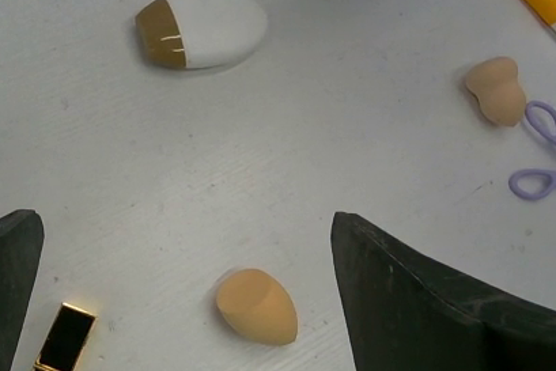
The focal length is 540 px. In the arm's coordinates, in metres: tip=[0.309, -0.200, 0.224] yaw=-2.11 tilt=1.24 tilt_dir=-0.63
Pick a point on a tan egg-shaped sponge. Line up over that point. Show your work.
Tan egg-shaped sponge: at (257, 307)
Going straight down, the gripper lands at: (120, 296)
Offset right in the image ≈ 0.078 m
Offset up in the image ≈ -0.008 m
Image right, in the arm's axes = (cos(yaw), sin(yaw)) = (cos(-2.11), sin(-2.11)) = (-0.513, -0.858)
Image up, in the arm's axes = (-sin(yaw), cos(yaw)) = (0.858, -0.513)
Move = offset right · image right + offset up · image up = 0.078 · (-0.513, -0.858) + (-0.008) · (0.858, -0.513) = (-0.047, -0.063) m
Goal = tip + move = (0.309, -0.200) + (-0.047, -0.063) = (0.262, -0.263) m
Distance to move = √((-0.047)² + (-0.063)²) = 0.079 m
Lined up to begin with (within 0.02 m)? 0.079 ≥ 0.02, so no
